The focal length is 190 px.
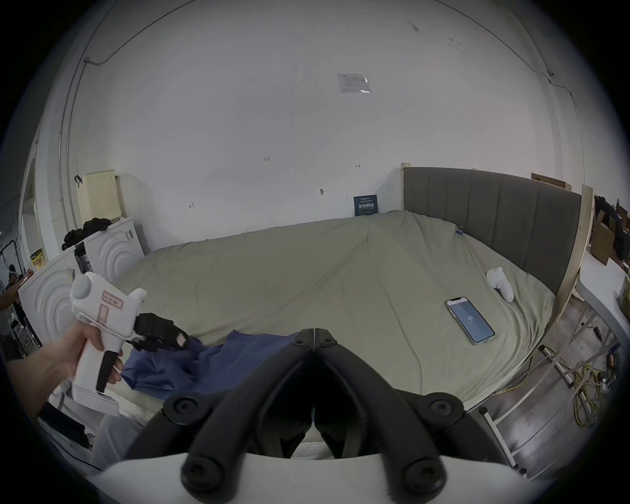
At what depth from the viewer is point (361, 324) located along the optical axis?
0.374 metres

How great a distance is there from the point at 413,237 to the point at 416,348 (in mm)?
534

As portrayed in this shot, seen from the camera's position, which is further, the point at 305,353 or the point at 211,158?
the point at 211,158

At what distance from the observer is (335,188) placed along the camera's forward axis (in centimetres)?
122.5

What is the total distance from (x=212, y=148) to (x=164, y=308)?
42.94 inches

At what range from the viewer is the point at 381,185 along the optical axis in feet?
4.037

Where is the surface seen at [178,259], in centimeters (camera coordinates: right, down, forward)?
(-77.1, 4.0, 87.5)

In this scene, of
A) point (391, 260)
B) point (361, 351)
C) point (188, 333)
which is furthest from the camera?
point (391, 260)

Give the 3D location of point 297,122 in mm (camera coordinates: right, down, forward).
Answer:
(-119, -851, 1031)

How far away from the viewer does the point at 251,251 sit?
839mm

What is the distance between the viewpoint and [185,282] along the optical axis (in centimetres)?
62.1

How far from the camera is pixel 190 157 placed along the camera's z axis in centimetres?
104.2

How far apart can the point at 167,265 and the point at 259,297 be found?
72.3cm

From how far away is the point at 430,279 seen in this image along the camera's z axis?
466 mm

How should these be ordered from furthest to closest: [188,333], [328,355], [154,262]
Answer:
[154,262], [188,333], [328,355]

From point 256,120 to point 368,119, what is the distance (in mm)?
760

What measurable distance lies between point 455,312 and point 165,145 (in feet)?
6.119

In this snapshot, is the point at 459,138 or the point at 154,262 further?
the point at 459,138

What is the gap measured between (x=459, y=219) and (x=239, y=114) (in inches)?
56.16

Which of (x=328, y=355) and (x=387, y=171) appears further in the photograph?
(x=387, y=171)

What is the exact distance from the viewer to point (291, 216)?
1276 mm

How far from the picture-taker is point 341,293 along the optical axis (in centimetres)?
48.0

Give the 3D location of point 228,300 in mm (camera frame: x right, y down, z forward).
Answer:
(-253, 141, 499)
